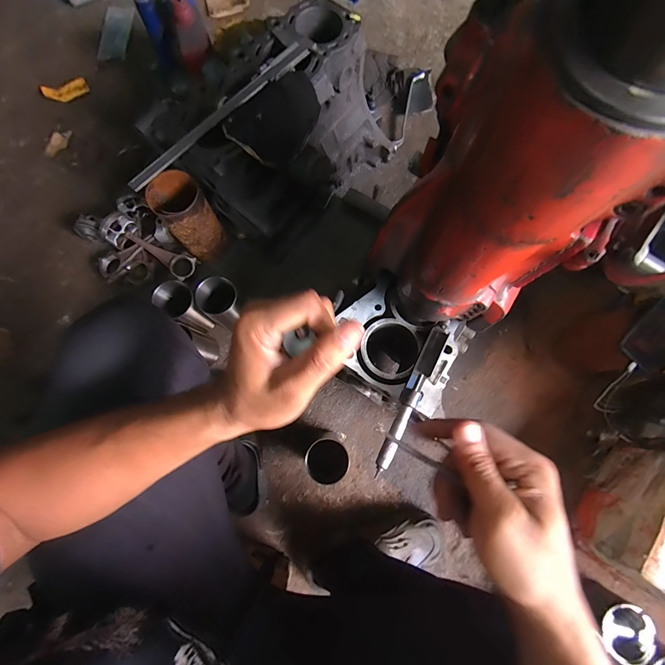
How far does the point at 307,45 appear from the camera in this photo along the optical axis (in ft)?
1.857

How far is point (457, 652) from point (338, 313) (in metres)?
0.431

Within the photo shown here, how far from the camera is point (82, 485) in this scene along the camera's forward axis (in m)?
0.253

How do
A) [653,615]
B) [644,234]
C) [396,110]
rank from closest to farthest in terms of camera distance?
[644,234] < [653,615] < [396,110]

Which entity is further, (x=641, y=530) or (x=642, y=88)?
(x=641, y=530)

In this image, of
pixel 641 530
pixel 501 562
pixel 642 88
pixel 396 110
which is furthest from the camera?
pixel 396 110

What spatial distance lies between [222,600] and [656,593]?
0.668m

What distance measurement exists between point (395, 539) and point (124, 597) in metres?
0.447

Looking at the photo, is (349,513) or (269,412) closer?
(269,412)

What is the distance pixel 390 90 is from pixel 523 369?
0.789 metres

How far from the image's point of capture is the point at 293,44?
0.563 metres

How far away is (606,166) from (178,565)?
0.469 meters

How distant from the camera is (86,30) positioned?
35.05 inches

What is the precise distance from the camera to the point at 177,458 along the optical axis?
0.866 feet

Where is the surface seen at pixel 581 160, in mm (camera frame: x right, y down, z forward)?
(112, -77, 148)

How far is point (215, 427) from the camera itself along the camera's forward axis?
23.5 centimetres

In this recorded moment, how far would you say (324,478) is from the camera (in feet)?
1.821

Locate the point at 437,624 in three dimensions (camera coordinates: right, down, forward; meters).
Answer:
(0.128, 0.356, 0.402)

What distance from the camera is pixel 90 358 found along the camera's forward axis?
0.309m

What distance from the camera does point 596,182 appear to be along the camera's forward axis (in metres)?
0.153

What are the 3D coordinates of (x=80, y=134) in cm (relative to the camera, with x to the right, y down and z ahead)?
(-63.7, -49.9, 83.3)

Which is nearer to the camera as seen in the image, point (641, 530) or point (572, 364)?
point (641, 530)

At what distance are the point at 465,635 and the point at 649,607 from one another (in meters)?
0.567
